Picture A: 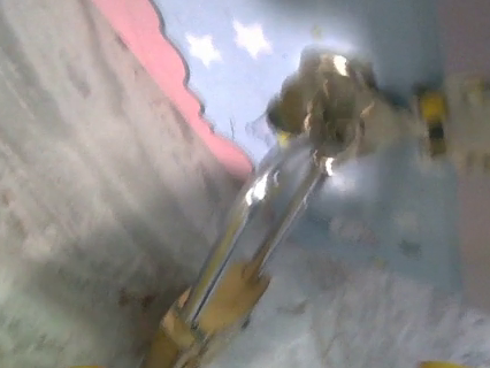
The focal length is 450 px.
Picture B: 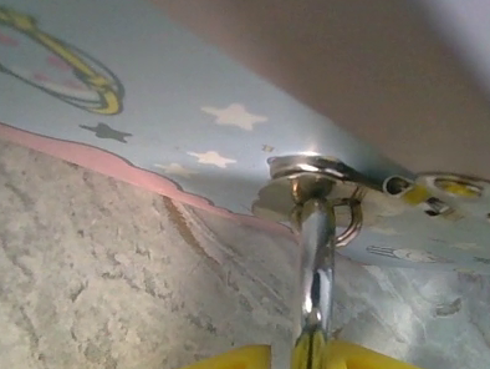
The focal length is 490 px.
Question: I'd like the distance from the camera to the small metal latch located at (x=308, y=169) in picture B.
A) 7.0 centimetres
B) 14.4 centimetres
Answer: A) 7.0 centimetres

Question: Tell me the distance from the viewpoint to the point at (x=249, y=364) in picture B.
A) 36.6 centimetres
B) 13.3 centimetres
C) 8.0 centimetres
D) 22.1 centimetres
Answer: C) 8.0 centimetres

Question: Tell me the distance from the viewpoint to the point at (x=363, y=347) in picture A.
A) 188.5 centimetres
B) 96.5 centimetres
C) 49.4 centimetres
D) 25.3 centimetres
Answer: D) 25.3 centimetres

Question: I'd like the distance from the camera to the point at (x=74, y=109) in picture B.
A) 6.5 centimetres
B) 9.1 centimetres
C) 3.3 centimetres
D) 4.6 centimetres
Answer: A) 6.5 centimetres

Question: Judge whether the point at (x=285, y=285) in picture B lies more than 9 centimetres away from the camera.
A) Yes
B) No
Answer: A) Yes

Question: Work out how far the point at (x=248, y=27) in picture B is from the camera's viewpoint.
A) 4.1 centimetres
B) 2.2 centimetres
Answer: A) 4.1 centimetres

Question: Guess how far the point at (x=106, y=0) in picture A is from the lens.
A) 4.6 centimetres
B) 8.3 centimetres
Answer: B) 8.3 centimetres

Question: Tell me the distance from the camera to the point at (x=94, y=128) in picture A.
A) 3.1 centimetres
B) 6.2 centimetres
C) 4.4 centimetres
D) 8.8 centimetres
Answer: D) 8.8 centimetres

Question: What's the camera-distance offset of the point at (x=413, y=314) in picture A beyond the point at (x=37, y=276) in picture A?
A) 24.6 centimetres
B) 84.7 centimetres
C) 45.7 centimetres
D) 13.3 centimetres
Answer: A) 24.6 centimetres

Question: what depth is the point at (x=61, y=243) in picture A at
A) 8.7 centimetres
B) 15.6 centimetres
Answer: A) 8.7 centimetres

